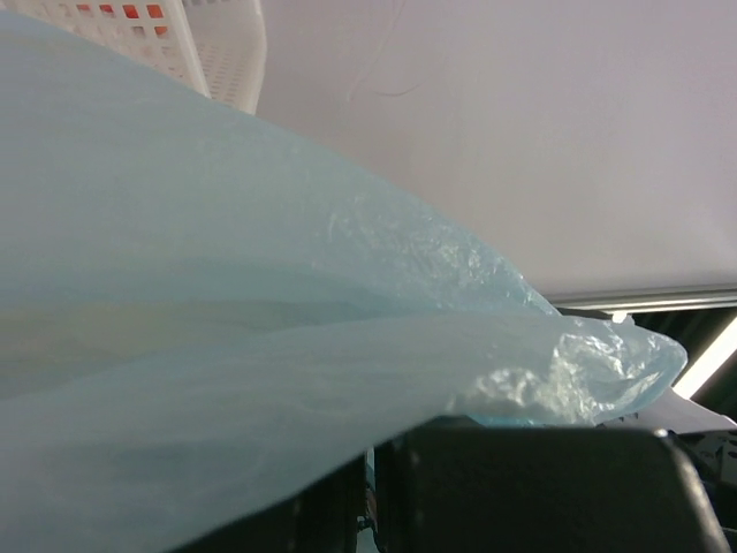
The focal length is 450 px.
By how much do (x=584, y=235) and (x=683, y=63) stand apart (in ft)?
0.847

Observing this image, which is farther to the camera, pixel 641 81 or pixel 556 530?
pixel 641 81

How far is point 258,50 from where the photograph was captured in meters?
0.444

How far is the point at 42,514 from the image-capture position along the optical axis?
0.030m

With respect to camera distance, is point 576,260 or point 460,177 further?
point 576,260

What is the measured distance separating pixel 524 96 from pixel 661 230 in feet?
1.128

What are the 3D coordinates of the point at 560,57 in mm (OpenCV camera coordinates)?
(210, -251, 507)

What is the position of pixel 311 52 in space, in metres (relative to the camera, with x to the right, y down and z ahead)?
(-0.070, -0.249, 0.495)

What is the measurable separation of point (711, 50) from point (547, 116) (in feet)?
0.606

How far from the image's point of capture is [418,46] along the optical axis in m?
0.493

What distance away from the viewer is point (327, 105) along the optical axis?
0.537m

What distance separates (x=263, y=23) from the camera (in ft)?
1.505

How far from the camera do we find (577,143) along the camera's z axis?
22.99 inches

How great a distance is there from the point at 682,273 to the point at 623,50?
44.1cm

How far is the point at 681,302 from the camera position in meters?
0.811

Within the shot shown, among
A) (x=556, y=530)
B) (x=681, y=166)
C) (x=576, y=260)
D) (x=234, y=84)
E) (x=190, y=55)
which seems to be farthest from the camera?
(x=576, y=260)

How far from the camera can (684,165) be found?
2.014 ft

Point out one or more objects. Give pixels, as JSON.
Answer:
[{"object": "white mesh plastic basket", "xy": [219, 46]}, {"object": "translucent light-blue plastic bag", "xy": [230, 288]}]
